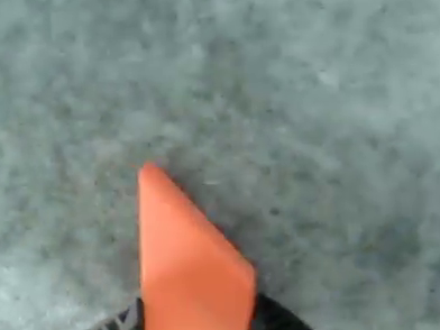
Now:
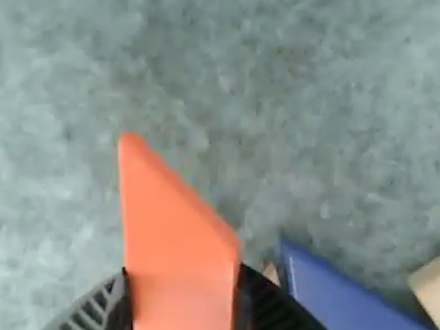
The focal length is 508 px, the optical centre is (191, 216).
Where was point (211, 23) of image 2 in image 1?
[288, 17]
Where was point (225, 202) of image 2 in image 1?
[387, 226]
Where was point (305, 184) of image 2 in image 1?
out of view
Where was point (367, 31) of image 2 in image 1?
out of view
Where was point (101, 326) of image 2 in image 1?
on the gripper
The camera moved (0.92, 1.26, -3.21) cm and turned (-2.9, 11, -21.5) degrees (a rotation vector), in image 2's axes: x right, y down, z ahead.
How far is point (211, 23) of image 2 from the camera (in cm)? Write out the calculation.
Match in image 1: (288, 17)
Lens distortion: small
Without the rotation = (288, 17) rotated by (2.9, -11, 21.5) degrees = (262, 25)
Parallax in x = 262 − 211 = 51 px
Pixels from centre = 262 − 191 = 71 px
Depth = (focal length × move right − pixels from centre × move ahead) / parallax = (508 × 0.92 − 71 × (-3.21)) / 51 = (467.36 − (-227.91)) / 51 = 695.27 / 51 = 13.6 cm
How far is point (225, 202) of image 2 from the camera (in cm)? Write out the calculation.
Match in image 1: (387, 226)
Lens distortion: small
Without the rotation = (387, 226) rotated by (2.9, -11, 21.5) degrees = (272, 251)
Parallax in y = 251 − 202 = 49 px
Pixels from centre = 251 − 216 = 35 px
Depth = (focal length × move down − pixels from centre × move ahead) / parallax = (508 × 1.26 − 35 × (-3.21)) / 49 = (640.08 − (-112.35)) / 49 = 752.43 / 49 = 15.4 cm
